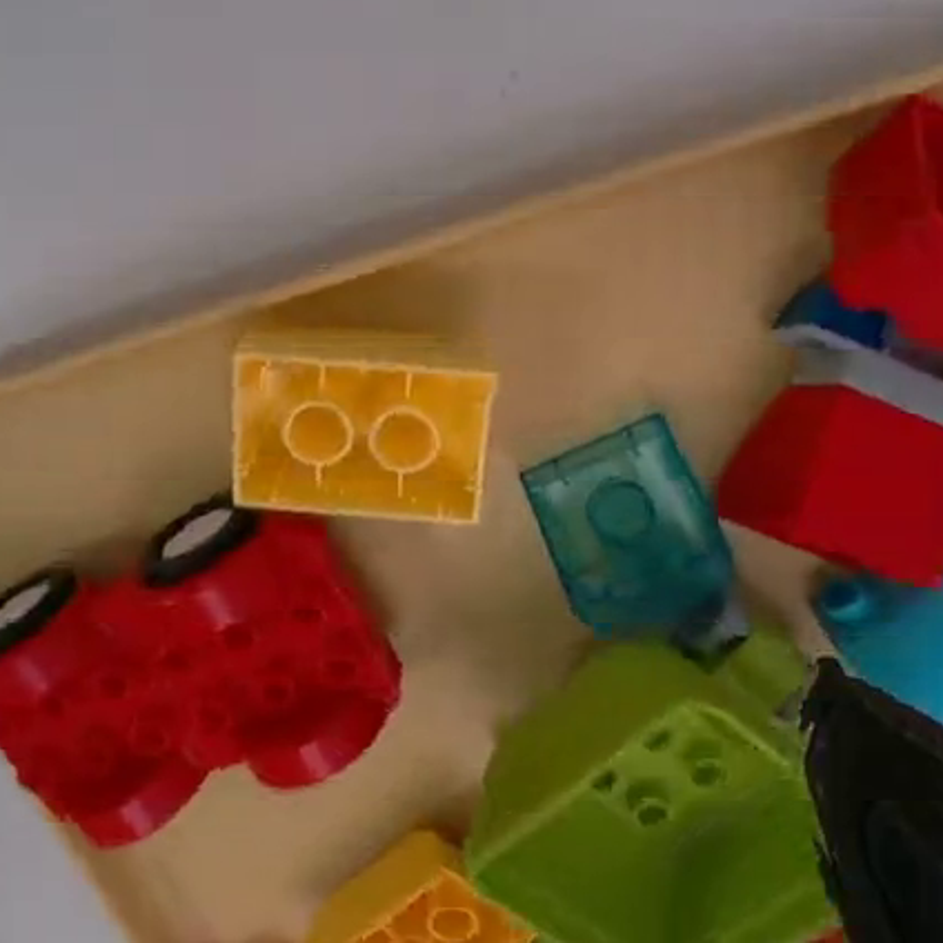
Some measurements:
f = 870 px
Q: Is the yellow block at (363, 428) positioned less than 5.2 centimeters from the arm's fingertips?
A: no
